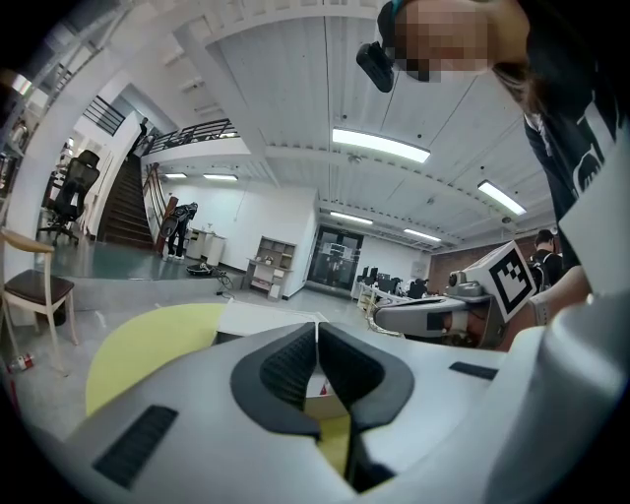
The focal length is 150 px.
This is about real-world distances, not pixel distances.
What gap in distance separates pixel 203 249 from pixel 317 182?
3470 millimetres

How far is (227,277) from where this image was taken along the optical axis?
2.544 metres

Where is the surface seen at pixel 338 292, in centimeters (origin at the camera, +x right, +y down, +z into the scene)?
(79.1, 142.9, 491.4)

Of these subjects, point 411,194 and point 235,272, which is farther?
point 235,272

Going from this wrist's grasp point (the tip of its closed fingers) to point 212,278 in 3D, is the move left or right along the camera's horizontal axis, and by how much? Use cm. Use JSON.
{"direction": "left", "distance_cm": 170.0}

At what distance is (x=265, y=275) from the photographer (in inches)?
130.49

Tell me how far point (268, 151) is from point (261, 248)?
7.000 ft

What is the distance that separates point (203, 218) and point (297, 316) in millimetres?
4754

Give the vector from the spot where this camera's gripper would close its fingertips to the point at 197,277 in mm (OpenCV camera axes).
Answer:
(-1800, 346, 1794)

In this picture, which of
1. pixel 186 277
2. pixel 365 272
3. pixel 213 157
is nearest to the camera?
pixel 186 277

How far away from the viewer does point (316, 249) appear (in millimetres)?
5089

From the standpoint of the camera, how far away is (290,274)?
11.020 ft

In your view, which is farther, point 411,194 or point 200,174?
point 200,174

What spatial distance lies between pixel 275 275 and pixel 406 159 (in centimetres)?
318.5

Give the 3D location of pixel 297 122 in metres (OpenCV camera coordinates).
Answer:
(-0.256, -1.928, 1.807)

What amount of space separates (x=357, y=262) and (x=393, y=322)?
503.2 centimetres

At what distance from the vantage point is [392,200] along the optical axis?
10.631ft

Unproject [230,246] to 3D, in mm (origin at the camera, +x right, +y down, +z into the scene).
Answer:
(-2176, -115, 3546)

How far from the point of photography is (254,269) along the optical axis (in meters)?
3.344

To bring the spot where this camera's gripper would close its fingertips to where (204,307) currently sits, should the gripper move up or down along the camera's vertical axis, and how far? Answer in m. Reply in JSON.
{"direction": "down", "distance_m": 0.125}

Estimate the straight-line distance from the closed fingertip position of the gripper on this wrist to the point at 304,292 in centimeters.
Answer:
450.9

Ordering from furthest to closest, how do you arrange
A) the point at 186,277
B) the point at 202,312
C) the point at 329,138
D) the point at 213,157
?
the point at 213,157 → the point at 329,138 → the point at 186,277 → the point at 202,312

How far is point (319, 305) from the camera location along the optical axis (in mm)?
3643

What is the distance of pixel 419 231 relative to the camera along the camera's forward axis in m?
3.677

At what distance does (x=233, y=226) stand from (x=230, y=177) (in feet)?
4.149

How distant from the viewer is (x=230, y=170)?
357.3 cm

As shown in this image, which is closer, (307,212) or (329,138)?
(329,138)
